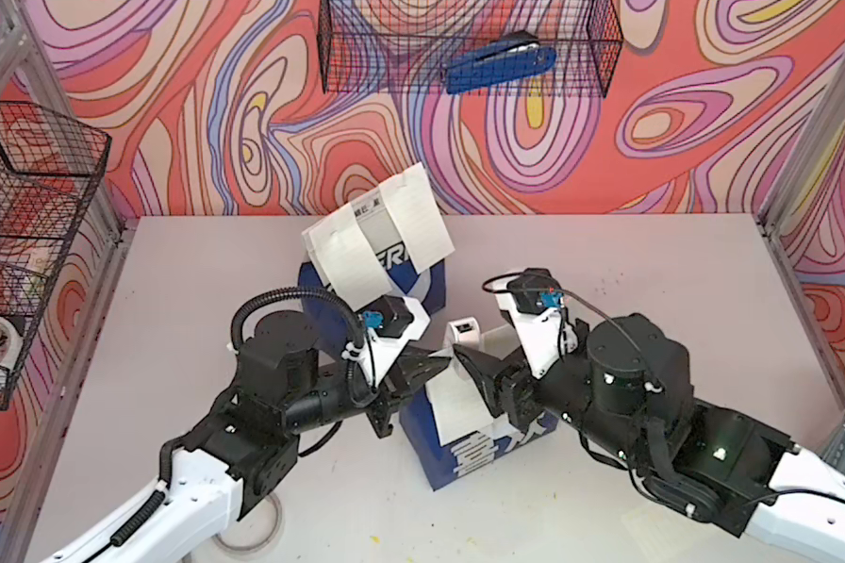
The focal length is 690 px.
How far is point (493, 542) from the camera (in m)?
0.872
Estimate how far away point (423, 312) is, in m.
0.653
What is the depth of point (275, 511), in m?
0.881
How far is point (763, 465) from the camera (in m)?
0.498
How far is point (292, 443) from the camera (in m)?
0.613
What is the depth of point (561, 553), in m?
0.871
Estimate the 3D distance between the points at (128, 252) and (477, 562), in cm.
77.8
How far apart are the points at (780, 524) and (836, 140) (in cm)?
84.7
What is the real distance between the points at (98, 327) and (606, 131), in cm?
88.1
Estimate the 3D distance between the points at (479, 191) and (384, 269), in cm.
35.9
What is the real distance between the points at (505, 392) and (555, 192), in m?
0.701
